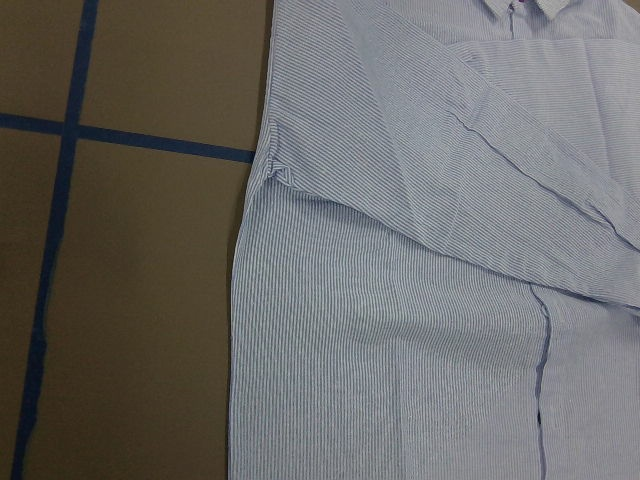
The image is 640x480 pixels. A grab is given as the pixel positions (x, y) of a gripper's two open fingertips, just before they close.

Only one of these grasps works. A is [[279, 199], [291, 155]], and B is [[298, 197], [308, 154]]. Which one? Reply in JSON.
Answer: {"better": "A", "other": "slips"}

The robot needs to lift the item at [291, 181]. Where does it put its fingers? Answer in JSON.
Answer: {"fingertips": [[229, 174], [276, 198]]}

